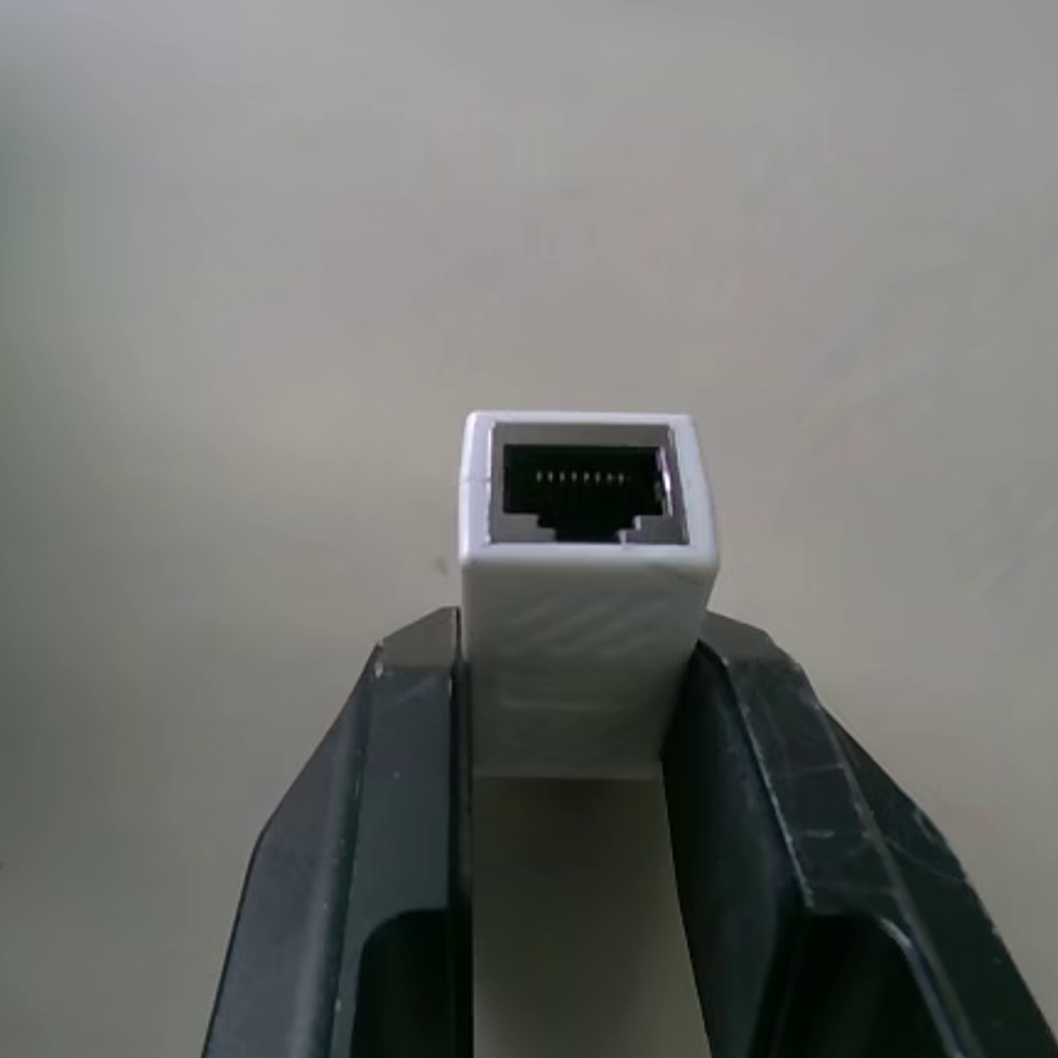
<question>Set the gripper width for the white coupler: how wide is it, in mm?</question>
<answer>20</answer>
